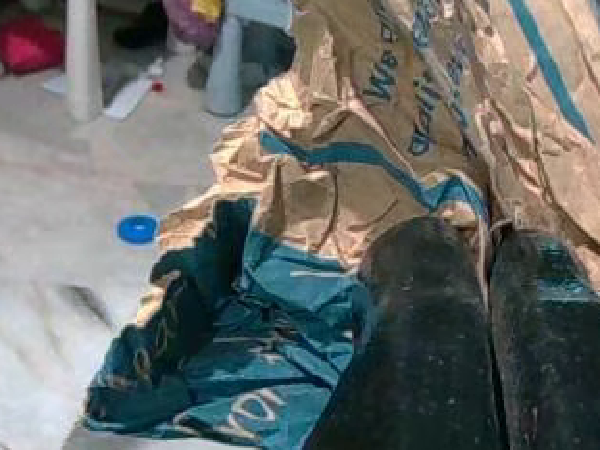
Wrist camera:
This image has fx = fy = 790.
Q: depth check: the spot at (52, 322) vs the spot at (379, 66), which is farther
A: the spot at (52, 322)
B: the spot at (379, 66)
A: A
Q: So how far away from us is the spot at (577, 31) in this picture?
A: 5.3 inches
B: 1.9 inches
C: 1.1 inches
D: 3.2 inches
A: A
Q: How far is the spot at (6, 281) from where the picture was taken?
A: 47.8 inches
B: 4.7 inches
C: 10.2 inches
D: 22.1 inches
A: A
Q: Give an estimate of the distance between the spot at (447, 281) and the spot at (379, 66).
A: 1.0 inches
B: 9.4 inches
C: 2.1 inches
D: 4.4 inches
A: C
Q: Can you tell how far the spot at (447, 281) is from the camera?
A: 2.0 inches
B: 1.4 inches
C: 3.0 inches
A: C
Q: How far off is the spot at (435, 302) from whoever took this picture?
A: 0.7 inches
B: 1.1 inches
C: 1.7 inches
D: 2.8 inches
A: D
